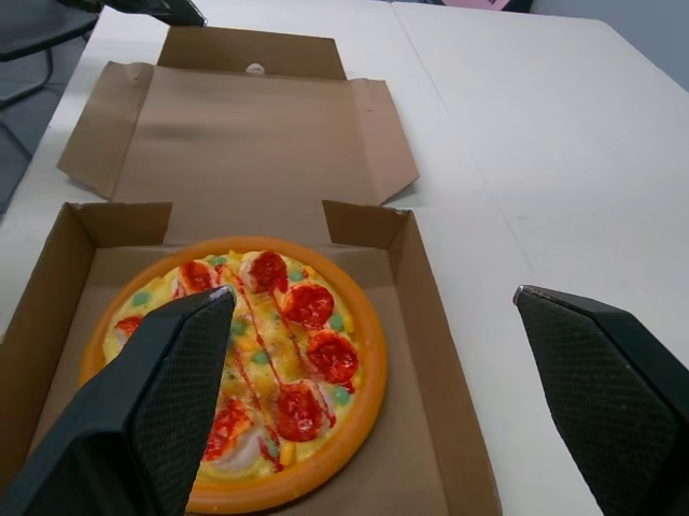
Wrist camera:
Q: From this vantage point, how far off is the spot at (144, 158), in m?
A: 0.363 meters
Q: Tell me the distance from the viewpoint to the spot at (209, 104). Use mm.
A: 426 millimeters
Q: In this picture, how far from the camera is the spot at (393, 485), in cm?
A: 22.8 centimeters
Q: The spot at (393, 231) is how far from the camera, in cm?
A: 31.5 centimeters
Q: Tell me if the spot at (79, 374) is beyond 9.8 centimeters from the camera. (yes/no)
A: yes
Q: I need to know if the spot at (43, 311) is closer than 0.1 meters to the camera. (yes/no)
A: no
